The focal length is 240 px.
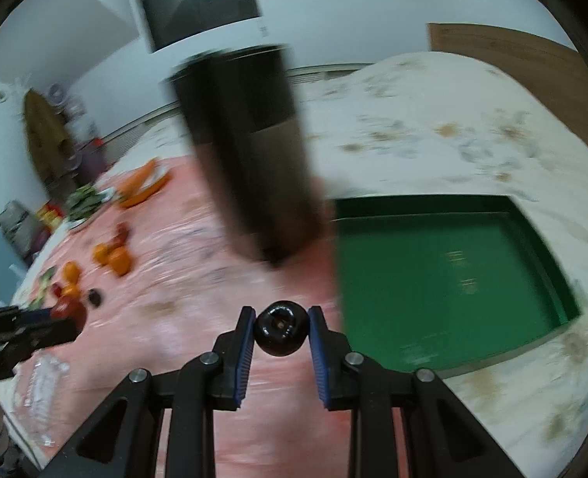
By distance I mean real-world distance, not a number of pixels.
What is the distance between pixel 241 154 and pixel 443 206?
277mm

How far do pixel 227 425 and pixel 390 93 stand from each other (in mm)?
906

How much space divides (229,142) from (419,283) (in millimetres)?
216

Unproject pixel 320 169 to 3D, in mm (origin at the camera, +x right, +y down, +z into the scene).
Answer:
(47, -123, 410)

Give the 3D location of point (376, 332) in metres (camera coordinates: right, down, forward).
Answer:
(0.074, 0.082, 0.192)

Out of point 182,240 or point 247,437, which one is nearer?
point 247,437

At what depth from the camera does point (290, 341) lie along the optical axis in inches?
4.24

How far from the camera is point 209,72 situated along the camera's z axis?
110mm

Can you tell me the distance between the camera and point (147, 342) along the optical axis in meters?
0.205

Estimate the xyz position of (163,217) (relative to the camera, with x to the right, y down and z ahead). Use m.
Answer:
(-0.236, -0.041, 0.386)

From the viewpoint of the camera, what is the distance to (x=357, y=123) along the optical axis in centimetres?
56.5

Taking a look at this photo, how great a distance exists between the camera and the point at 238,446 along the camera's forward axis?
11.8 cm

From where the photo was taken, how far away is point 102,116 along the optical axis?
1463 millimetres

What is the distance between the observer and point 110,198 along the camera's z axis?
50.2 cm

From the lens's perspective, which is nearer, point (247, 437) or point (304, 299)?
point (247, 437)

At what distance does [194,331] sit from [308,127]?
0.571m

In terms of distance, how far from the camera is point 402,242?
264mm

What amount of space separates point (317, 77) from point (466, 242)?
6.211ft

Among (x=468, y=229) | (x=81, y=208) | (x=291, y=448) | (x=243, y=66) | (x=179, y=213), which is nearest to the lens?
(x=291, y=448)

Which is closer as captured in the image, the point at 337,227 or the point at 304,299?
the point at 304,299

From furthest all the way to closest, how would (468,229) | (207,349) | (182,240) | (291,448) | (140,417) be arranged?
(182,240) > (468,229) > (207,349) > (291,448) > (140,417)

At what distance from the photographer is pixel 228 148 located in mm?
143

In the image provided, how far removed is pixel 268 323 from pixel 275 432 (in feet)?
0.314
